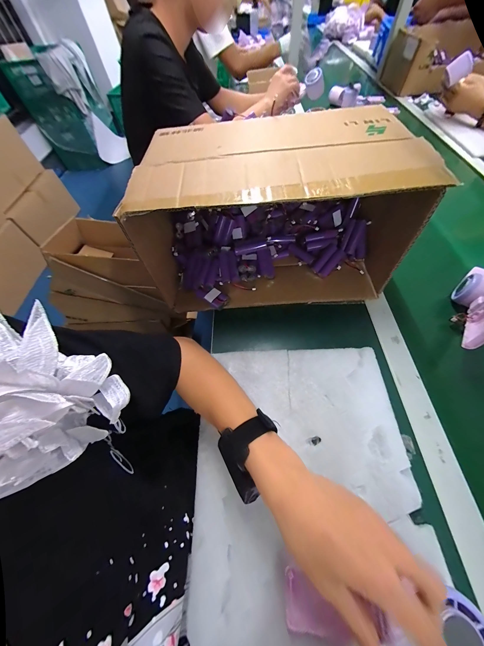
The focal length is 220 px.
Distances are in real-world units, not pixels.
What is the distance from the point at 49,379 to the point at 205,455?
0.231 meters

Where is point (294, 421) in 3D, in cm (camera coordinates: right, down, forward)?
(7.7, 14.5, 32.5)

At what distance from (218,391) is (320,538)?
164 mm

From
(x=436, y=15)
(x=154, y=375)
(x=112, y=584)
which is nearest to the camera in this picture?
(x=112, y=584)

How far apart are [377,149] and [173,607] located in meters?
0.566

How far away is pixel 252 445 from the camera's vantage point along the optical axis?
0.220 metres

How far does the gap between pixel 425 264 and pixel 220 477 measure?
23.67 inches

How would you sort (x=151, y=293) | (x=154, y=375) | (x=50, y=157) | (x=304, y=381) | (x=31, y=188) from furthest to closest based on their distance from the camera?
1. (x=50, y=157)
2. (x=31, y=188)
3. (x=151, y=293)
4. (x=304, y=381)
5. (x=154, y=375)

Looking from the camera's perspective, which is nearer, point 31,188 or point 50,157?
point 31,188

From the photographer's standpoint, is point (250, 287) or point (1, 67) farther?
point (1, 67)

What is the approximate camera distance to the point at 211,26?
745 mm

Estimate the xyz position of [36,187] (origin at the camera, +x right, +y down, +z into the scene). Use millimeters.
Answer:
(-1382, -909, 1489)

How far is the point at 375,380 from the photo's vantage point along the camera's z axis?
0.345 m

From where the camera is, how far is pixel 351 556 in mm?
158

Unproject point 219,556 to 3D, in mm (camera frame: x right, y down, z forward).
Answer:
(-26, 268, 255)

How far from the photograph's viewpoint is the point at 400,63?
3.108ft

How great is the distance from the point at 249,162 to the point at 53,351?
32.4 centimetres

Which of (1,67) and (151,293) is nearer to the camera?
(151,293)

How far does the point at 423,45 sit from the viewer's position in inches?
33.96

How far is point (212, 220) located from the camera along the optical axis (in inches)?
18.07

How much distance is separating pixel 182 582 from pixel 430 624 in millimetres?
208

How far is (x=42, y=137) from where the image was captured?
1817 millimetres

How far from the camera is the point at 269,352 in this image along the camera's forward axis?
1.253 feet
